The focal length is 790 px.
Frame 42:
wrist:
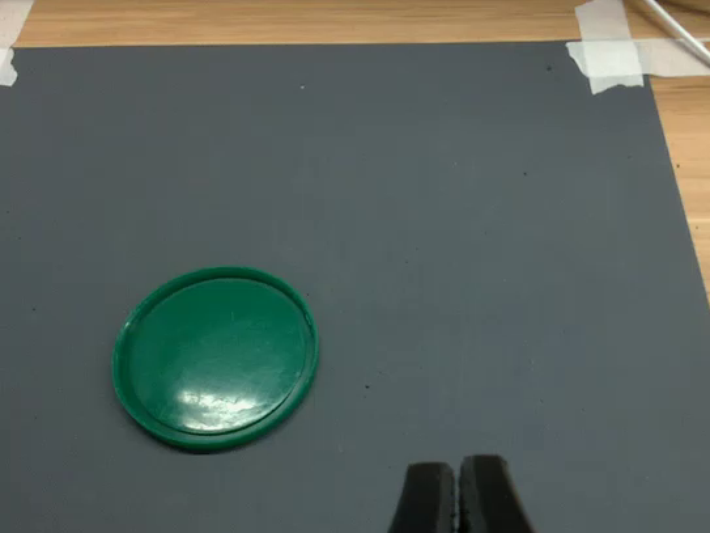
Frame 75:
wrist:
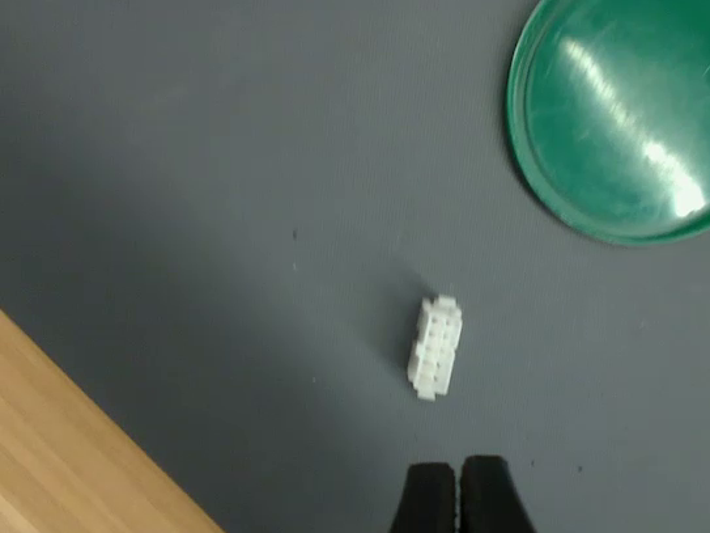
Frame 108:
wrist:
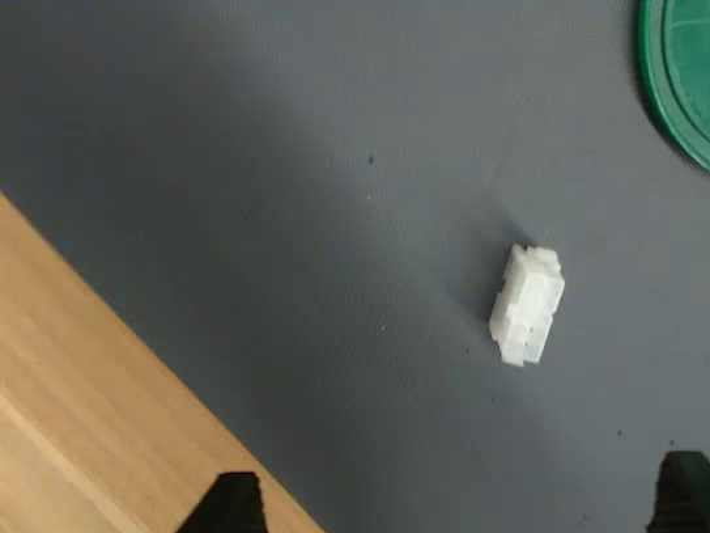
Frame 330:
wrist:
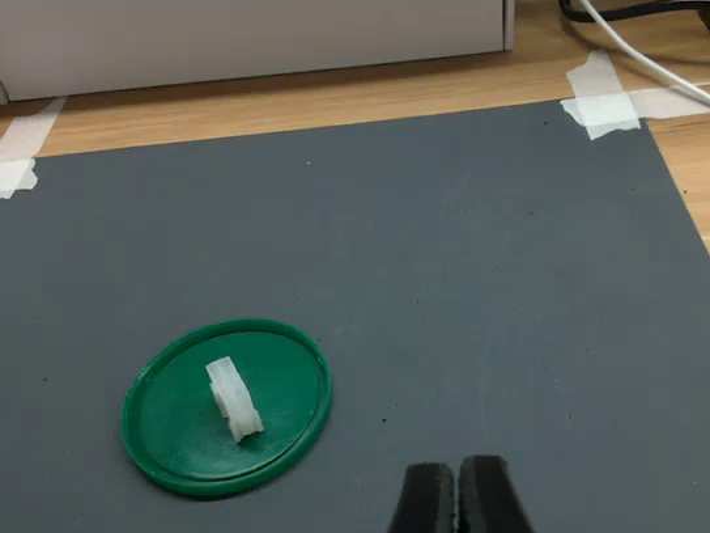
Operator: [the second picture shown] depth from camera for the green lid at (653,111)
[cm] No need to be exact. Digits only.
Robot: 24
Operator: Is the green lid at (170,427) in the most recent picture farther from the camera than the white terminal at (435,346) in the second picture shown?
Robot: yes
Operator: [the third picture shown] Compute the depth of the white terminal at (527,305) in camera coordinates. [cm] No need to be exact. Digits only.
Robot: 20
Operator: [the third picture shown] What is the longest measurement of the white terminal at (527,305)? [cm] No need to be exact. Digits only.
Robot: 3
